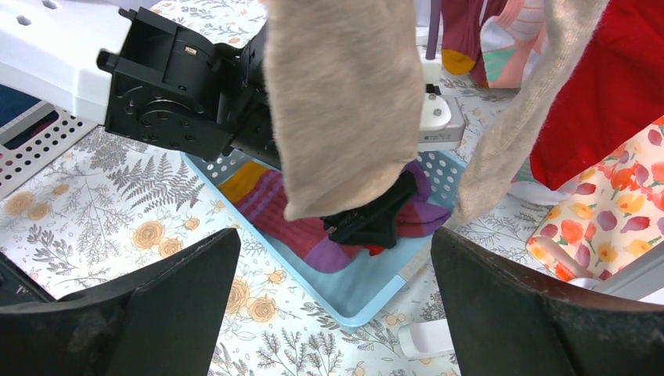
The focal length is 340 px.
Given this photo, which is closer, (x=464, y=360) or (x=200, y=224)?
(x=464, y=360)

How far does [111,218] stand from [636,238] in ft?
2.069

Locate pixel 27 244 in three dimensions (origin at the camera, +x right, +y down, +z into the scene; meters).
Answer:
(-0.397, 0.068, 0.433)

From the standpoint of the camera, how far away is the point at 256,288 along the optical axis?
0.381 m

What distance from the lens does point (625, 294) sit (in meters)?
0.268

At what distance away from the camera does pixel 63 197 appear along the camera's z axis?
472mm

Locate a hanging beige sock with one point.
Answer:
(341, 102)

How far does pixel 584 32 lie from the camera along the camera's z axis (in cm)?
10.2

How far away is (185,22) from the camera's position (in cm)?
72.1

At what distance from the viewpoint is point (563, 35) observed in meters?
0.102

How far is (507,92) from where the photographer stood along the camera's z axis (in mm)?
530

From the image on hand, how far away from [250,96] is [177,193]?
29.7 cm

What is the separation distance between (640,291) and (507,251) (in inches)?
5.30

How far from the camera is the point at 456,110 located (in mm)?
257

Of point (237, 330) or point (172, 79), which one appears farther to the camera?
point (237, 330)

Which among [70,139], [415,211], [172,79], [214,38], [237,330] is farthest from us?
[214,38]

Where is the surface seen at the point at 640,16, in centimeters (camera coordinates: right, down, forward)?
(17.6, -10.1, 19.4)

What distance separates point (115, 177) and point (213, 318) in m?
0.464
